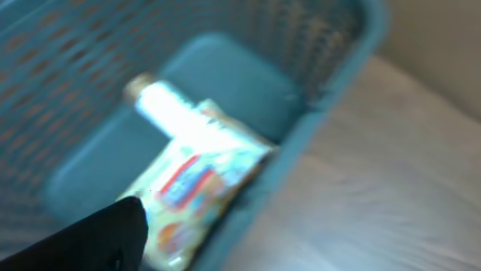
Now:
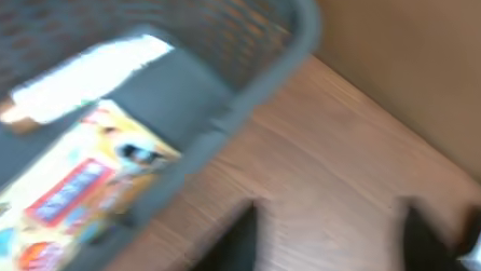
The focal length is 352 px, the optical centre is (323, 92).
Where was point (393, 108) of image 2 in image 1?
[441, 89]
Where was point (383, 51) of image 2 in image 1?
[430, 34]
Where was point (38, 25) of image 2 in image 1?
[129, 39]
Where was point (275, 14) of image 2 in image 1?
[338, 9]
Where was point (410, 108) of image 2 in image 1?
[459, 87]
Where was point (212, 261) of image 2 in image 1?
on the gripper
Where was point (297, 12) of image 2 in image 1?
[361, 5]
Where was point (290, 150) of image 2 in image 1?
[349, 135]
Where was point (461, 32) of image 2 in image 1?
out of view
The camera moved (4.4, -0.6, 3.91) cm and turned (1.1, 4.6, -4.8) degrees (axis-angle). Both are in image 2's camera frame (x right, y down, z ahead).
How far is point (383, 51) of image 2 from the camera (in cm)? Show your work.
In image 1: (430, 34)
Lens distortion: small
Corrected for the turn = (430, 34) rotated by (-1.1, -4.6, 4.8) degrees = (404, 50)
Parallax in x = 404 - 383 = 21 px
Pixels from centre = 404 - 323 = 81 px
Depth = (focal length * move right - pixels from centre * move ahead) / parallax = (352 * 4.4 - 81 * 3.91) / 21 = (1548.8 - 316.71) / 21 = 1232.09 / 21 = 58.7 cm
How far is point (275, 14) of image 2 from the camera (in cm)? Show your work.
In image 1: (338, 9)
Lens distortion: small
Corrected for the turn = (338, 9) rotated by (-1.1, -4.6, 4.8) degrees = (316, 17)
Parallax in x = 316 - 275 = 41 px
Pixels from centre = 316 - 323 = -7 px
Depth = (focal length * move right - pixels from centre * move ahead) / parallax = (352 * 4.4 - (-7) * 3.91) / 41 = (1548.8 - (-27.37)) / 41 = 1576.17 / 41 = 38.4 cm
